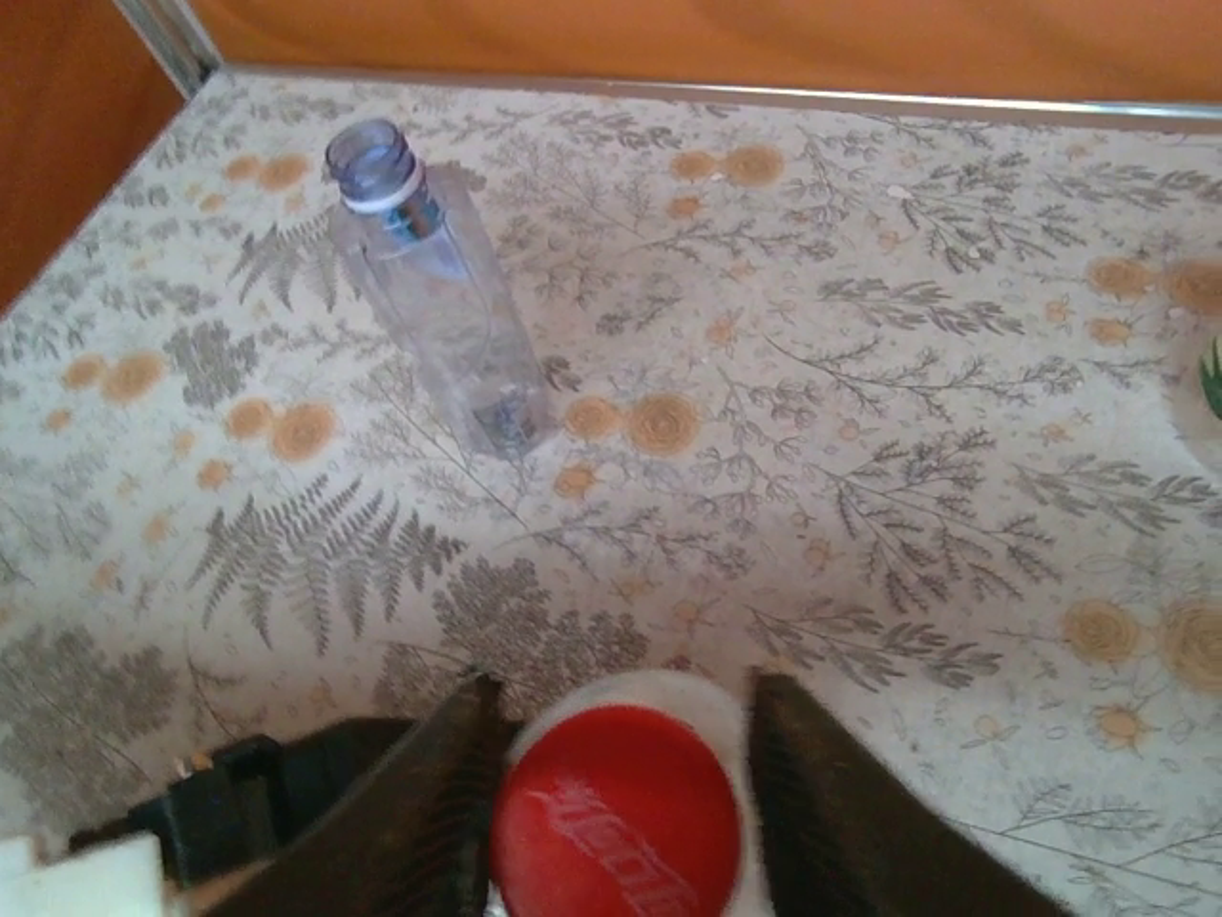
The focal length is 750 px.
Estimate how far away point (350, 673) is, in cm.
36.1
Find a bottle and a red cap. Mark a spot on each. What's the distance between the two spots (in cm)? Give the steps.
Bottle: at (413, 243), depth ≈ 28.2 cm
Red cap: at (617, 812), depth ≈ 8.0 cm
Difference in the image plane ≈ 14.4 cm
Depth difference = 28.2 − 8.0 = 20.2 cm
Total distance = √(difference in the image plane² + depth difference²) = √(14.4² + 20.2²) = 24.8 cm
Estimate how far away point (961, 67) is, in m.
0.494
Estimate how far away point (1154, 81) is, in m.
0.465
